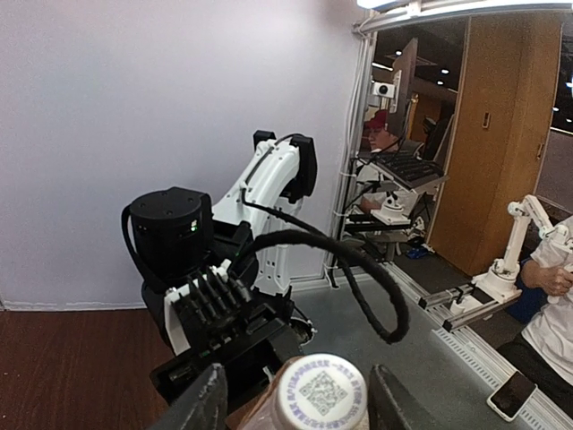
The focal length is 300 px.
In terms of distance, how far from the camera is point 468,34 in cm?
220.2

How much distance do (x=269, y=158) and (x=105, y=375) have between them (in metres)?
0.524

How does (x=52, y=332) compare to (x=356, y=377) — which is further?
(x=52, y=332)

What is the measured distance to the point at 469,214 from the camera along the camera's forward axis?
248.2 cm

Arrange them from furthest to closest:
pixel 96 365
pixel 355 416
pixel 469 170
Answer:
pixel 469 170 > pixel 96 365 > pixel 355 416

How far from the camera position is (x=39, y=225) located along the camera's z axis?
557 millimetres

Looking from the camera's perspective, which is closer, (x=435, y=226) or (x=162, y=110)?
(x=162, y=110)

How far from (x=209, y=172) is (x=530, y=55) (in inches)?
105.13

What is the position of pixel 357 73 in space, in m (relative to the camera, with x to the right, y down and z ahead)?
(0.162, -0.384, 0.698)

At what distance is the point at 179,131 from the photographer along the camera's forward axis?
614 mm

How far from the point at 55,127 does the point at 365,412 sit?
2.443 ft

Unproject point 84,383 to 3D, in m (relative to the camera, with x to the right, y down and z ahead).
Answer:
(-0.410, 0.312, 0.434)

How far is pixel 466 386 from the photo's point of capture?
537 millimetres

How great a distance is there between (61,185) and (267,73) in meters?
0.547

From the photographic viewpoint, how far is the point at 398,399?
68mm

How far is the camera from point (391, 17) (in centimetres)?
51.5

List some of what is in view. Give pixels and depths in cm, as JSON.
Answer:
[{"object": "cap", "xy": [320, 393], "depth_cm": 8.0}]

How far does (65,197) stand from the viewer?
0.565m
